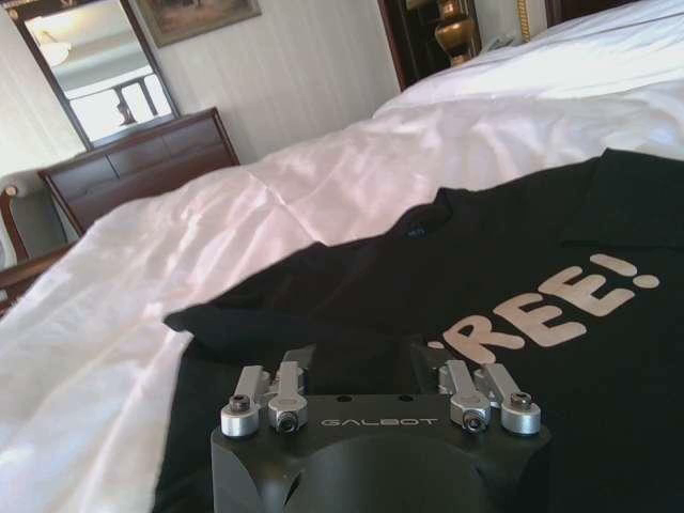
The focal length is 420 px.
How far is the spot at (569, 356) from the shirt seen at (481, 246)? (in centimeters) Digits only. 14.9
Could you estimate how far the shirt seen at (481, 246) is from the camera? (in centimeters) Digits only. 36.7
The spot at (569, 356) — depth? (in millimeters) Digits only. 235
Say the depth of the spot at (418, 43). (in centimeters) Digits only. 339.6
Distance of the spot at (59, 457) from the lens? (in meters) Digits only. 0.286
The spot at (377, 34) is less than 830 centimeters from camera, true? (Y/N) Y
